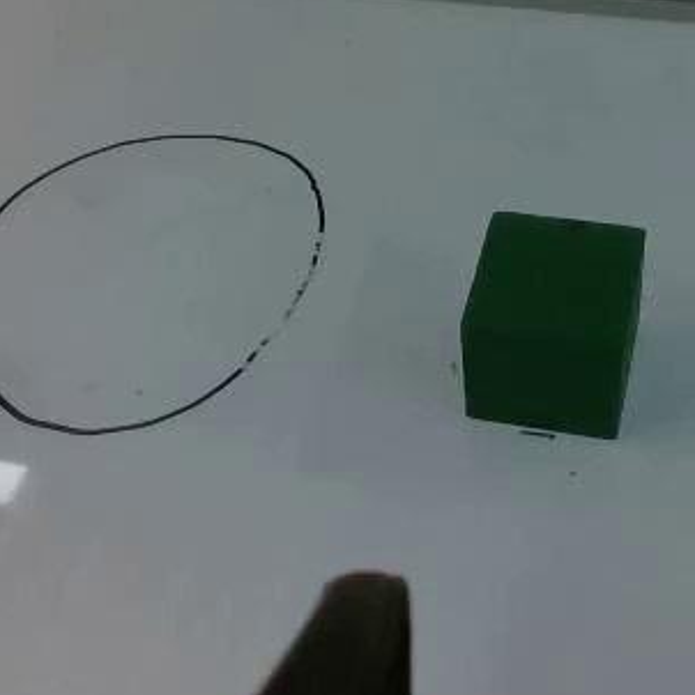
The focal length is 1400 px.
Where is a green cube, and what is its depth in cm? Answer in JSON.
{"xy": [548, 330], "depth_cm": 40.8}
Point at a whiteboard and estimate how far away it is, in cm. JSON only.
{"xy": [1, 606], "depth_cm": 41.7}
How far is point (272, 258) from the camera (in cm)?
50.2
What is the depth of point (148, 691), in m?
0.40
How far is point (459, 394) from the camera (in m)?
0.46
